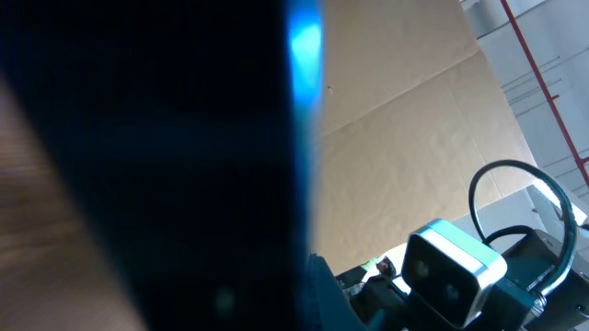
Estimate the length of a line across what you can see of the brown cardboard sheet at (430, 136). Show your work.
True size ≈ 54.5 cm
Opposite edges: (321, 136), (522, 136)
Size in pixels = 522 − 321 = 201 px
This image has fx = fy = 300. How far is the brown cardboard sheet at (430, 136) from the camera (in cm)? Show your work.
Distance from the camera = focal length × true size ÷ size in pixels = 300 × 54.5 ÷ 201 = 81.3 cm
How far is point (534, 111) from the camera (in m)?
2.651
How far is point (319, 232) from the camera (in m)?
0.920
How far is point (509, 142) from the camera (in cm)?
81.1
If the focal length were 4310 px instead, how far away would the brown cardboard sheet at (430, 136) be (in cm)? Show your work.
Distance from the camera = focal length × true size ÷ size in pixels = 4310 × 54.5 ÷ 201 = 1168.6 cm
